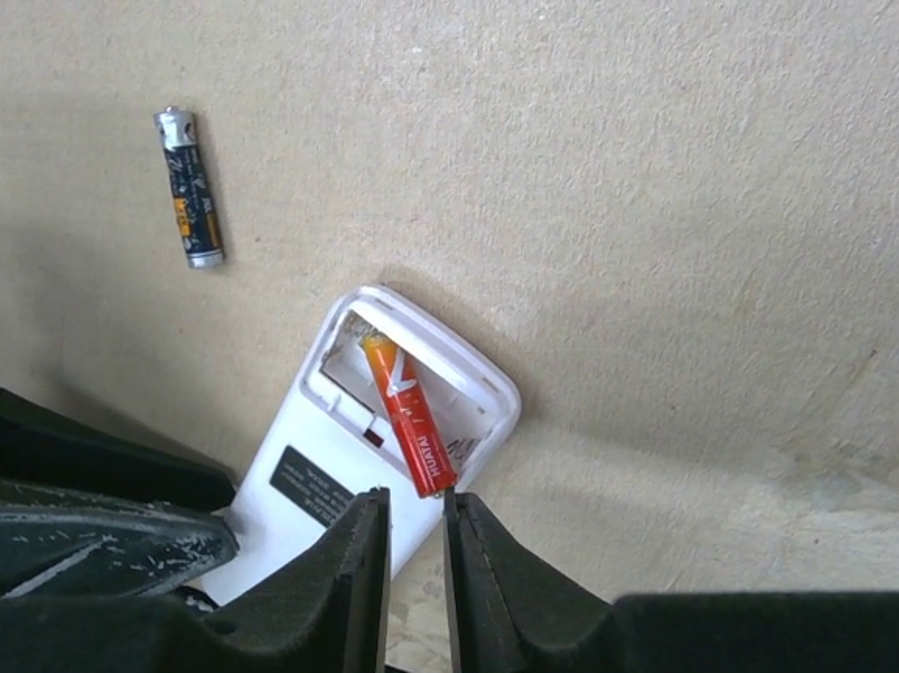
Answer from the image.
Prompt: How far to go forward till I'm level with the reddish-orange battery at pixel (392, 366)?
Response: 34 millimetres more.

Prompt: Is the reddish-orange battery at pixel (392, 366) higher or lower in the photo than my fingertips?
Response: The reddish-orange battery at pixel (392, 366) is higher in the photo.

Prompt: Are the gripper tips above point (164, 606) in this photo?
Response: Yes.

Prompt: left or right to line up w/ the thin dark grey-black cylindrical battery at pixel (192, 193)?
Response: Left, no doubt.

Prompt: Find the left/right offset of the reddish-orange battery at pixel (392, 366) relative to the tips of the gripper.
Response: I'd say 6 millimetres left.

